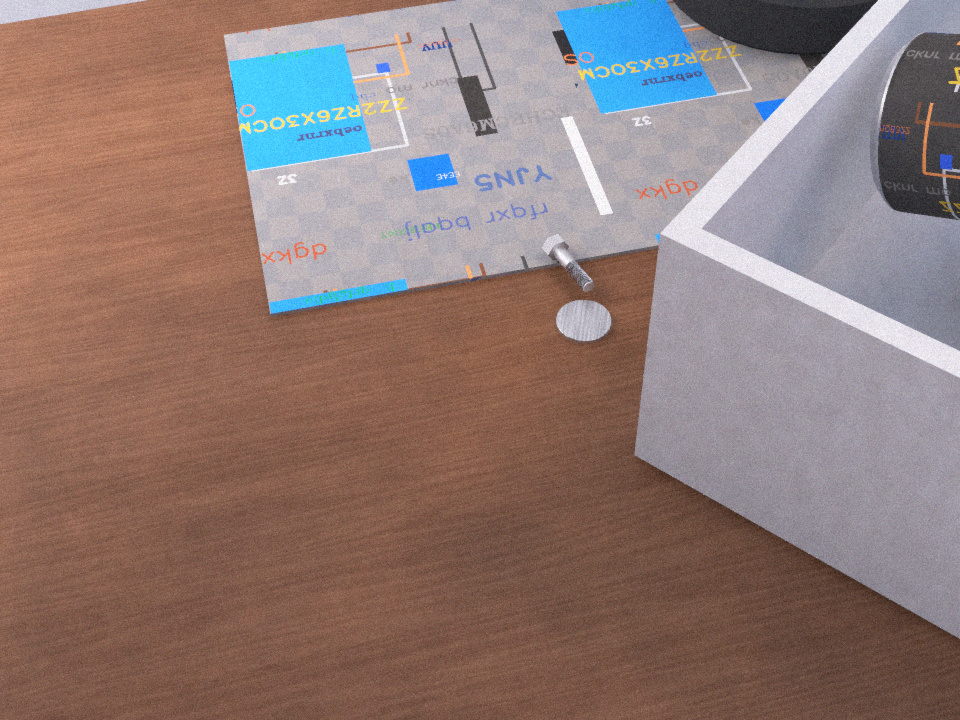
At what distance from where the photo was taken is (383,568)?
1.603 feet

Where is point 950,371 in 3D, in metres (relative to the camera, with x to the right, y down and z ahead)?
(0.137, 0.003, 0.386)

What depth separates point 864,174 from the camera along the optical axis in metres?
0.574

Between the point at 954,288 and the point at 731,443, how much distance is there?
0.519ft

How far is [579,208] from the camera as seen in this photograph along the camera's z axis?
60.7 cm

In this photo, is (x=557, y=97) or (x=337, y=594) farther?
(x=557, y=97)

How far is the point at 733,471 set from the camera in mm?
483

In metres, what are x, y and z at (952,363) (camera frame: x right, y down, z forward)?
(0.138, 0.001, 0.388)

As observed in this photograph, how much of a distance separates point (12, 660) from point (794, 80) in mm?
450

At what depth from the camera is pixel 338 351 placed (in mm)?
557

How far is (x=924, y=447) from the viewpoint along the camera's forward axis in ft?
1.354

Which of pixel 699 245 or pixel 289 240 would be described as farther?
pixel 289 240

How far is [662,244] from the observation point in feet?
1.405

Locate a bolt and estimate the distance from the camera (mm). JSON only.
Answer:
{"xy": [567, 261], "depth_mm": 576}

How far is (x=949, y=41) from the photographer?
469mm

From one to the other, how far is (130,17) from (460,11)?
177mm

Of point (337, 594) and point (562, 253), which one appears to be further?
point (562, 253)

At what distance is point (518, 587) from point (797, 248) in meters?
0.180
